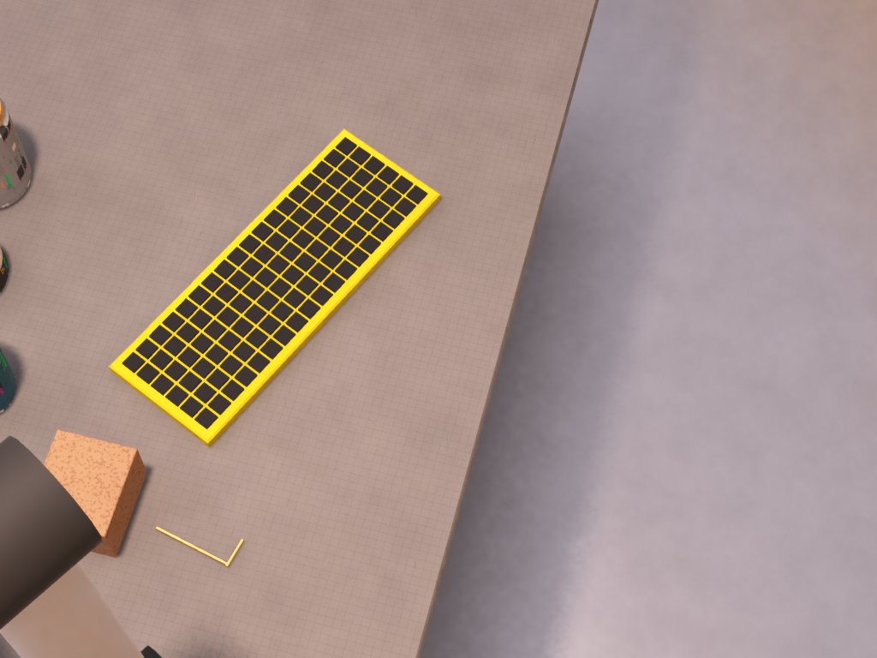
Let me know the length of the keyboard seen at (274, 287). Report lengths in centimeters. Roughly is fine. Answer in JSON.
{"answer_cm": 36}
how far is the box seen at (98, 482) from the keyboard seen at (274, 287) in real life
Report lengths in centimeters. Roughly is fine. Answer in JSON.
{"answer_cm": 27}
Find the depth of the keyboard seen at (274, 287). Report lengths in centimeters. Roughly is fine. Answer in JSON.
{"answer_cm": 156}
